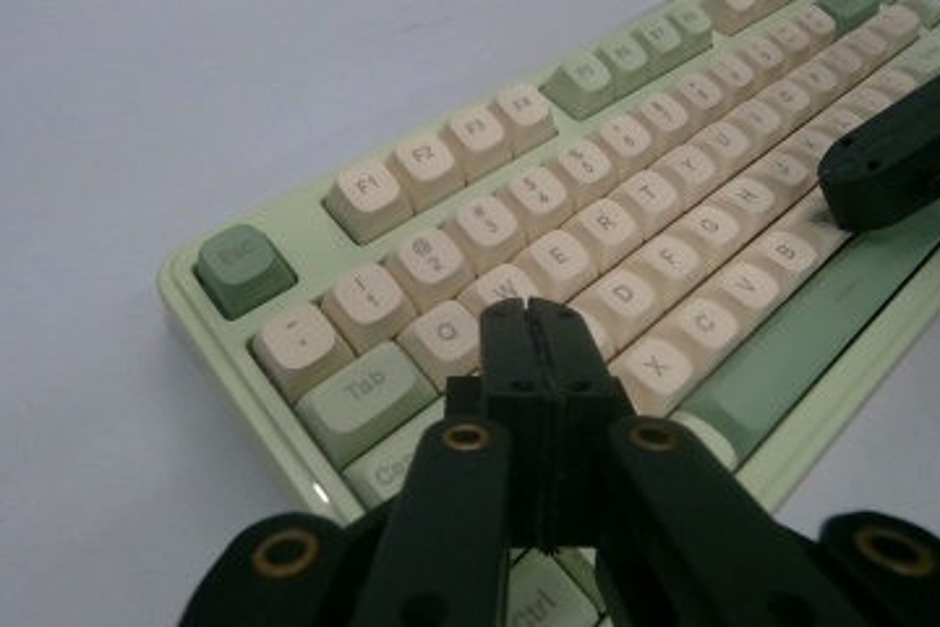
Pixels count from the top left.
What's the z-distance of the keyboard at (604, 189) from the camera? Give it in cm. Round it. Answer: ~17 centimeters
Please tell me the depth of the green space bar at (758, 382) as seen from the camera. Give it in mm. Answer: ~135 millimeters
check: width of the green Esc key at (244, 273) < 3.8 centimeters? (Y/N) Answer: Y
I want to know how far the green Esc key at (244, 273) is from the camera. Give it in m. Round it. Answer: ~0.13 meters
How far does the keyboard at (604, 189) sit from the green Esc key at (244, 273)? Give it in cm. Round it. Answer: ~10 centimeters
